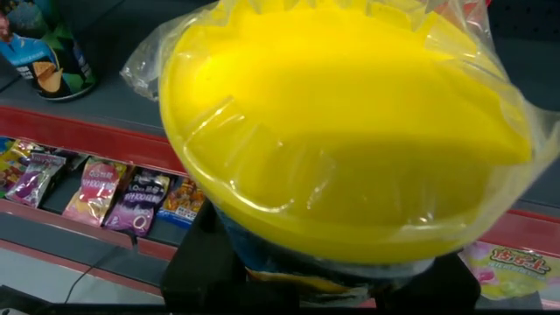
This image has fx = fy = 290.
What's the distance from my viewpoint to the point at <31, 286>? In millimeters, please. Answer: 1043 millimeters.
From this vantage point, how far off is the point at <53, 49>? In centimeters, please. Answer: 29.6 centimeters.
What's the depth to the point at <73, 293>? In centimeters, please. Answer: 101.7 centimeters.
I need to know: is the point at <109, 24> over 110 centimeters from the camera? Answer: No.
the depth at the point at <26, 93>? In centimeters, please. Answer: 35.5 centimeters.
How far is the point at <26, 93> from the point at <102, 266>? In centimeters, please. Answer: 87.6 centimeters.
